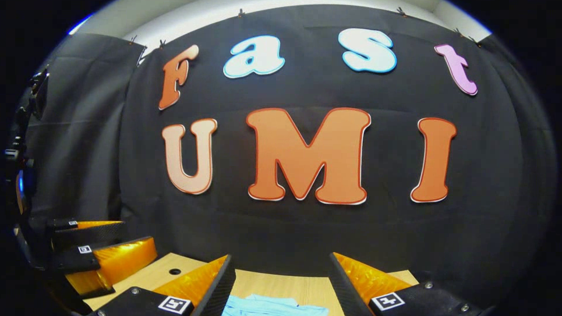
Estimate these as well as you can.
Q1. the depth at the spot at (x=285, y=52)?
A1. It's about 555 mm away.

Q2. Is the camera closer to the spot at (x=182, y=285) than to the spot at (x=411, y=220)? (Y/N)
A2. Y

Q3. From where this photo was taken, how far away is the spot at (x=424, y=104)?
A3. It's roughly 440 mm from the lens.

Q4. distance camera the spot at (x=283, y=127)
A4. Somewhere near 529 mm.

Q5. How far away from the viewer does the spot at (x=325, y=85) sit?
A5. The spot at (x=325, y=85) sits about 517 mm away.

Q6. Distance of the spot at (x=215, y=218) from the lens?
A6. About 590 mm from the camera.

